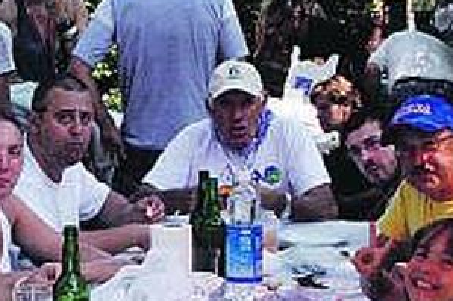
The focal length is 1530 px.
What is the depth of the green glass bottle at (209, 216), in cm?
498.0
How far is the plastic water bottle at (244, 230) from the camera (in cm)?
468.8
